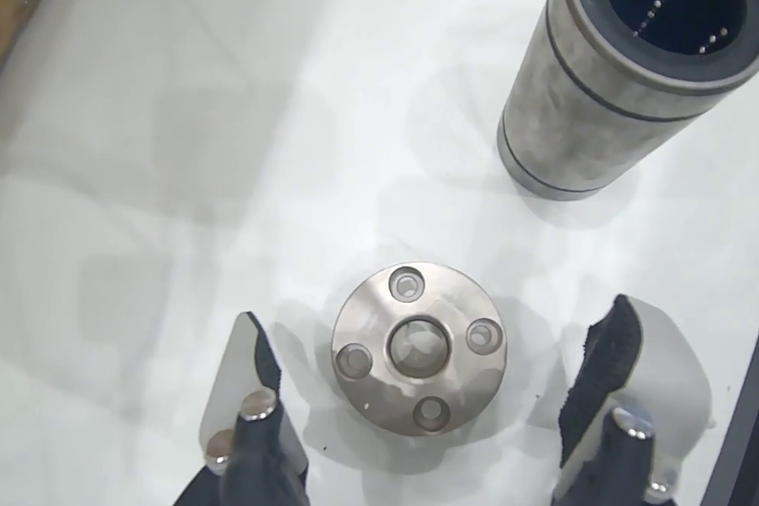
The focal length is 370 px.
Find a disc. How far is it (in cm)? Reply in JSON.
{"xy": [420, 348], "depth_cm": 12.2}
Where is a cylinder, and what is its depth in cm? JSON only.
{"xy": [632, 62], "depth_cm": 7.1}
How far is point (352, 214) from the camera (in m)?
0.140
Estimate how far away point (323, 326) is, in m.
0.138
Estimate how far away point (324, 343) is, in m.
0.137
